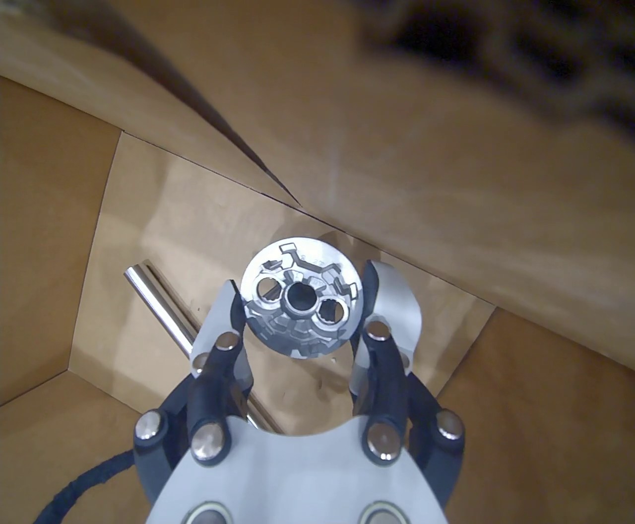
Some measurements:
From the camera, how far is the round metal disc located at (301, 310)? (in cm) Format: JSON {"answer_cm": 10.5}
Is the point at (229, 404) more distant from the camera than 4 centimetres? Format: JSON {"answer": true}
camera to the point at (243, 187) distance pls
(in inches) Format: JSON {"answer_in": 6.1}
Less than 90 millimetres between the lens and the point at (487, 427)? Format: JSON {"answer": false}
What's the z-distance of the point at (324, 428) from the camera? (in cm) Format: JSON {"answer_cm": 18.9}
